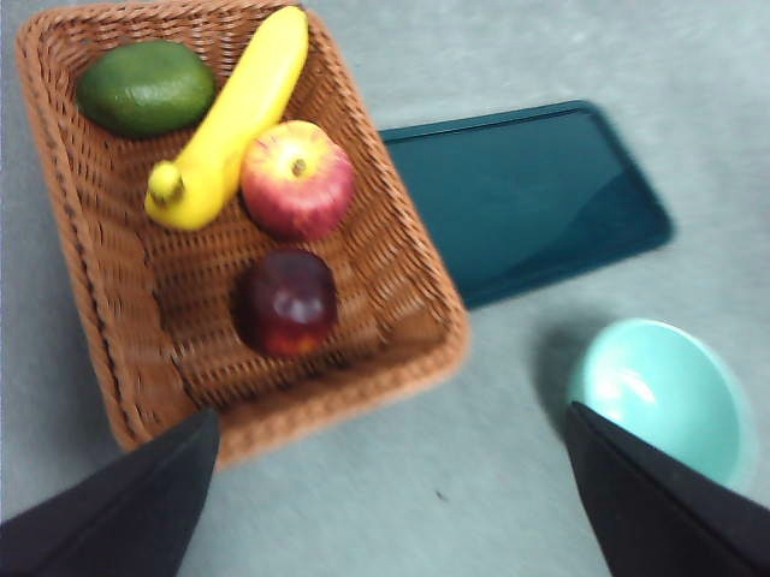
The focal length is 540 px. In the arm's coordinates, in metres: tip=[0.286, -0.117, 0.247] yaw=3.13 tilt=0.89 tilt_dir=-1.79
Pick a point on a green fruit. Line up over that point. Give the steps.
Green fruit: at (148, 89)
Where the gripper would land: (303, 526)
Gap right in the image ≈ -0.120 m
Gap up in the image ≈ 0.239 m
Image right, in the arm's axes = (cos(yaw), sin(yaw)) = (cos(3.13), sin(3.13)) = (-1.000, 0.012)
Image up, in the arm's axes = (-sin(yaw), cos(yaw)) = (-0.012, -1.000)
Move = gap right × image right + gap up × image up = -0.120 × (-1.000, 0.012) + 0.239 × (-0.012, -1.000) = (0.117, -0.240) m
New position = tip + move = (0.286, -0.117) + (0.117, -0.240) = (0.403, -0.357) m
Length of the move = √(0.117² + (-0.240)²) = 0.267 m
Lined up before moving (within 0.02 m)? 0.267 ≥ 0.02, so no
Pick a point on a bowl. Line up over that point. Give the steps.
Bowl: at (645, 375)
Where the gripper would land: (303, 526)
Gap right in the image ≈ 0.251 m
Gap up in the image ≈ 0.110 m
Image right, in the arm's axes = (cos(yaw), sin(yaw)) = (cos(3.13), sin(3.13)) = (-1.000, 0.012)
Image up, in the arm's axes = (-sin(yaw), cos(yaw)) = (-0.012, -1.000)
Move = gap right × image right + gap up × image up = 0.251 × (-1.000, 0.012) + 0.110 × (-0.012, -1.000) = (-0.252, -0.107) m
New position = tip + move = (0.286, -0.117) + (-0.252, -0.107) = (0.034, -0.224) m
Length of the move = √((-0.252)² + (-0.107)²) = 0.274 m
Lined up before moving (within 0.02 m)? 0.274 ≥ 0.02, so no
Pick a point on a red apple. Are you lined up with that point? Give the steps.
Red apple: at (295, 173)
Where the gripper would land: (303, 526)
Gap right in the image ≈ -0.026 m
Gap up in the image ≈ 0.182 m
Image right, in the arm's axes = (cos(yaw), sin(yaw)) = (cos(3.13), sin(3.13)) = (-1.000, 0.012)
Image up, in the arm's axes = (-sin(yaw), cos(yaw)) = (-0.012, -1.000)
Move = gap right × image right + gap up × image up = -0.026 × (-1.000, 0.012) + 0.182 × (-0.012, -1.000) = (0.024, -0.182) m
New position = tip + move = (0.286, -0.117) + (0.024, -0.182) = (0.310, -0.299) m
Length of the move = √(0.024² + (-0.182)²) = 0.184 m
Lined up (within 0.02 m)? 0.184 ≥ 0.02, so no
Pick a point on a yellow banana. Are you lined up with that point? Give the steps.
Yellow banana: at (190, 186)
Where the gripper would land: (303, 526)
Gap right in the image ≈ -0.081 m
Gap up in the image ≈ 0.161 m
Image right, in the arm's axes = (cos(yaw), sin(yaw)) = (cos(3.13), sin(3.13)) = (-1.000, 0.012)
Image up, in the arm's axes = (-sin(yaw), cos(yaw)) = (-0.012, -1.000)
Move = gap right × image right + gap up × image up = -0.081 × (-1.000, 0.012) + 0.161 × (-0.012, -1.000) = (0.079, -0.162) m
New position = tip + move = (0.286, -0.117) + (0.079, -0.162) = (0.365, -0.279) m
Length of the move = √(0.079² + (-0.162)²) = 0.180 m
Lined up (within 0.02 m)? 0.180 ≥ 0.02, so no
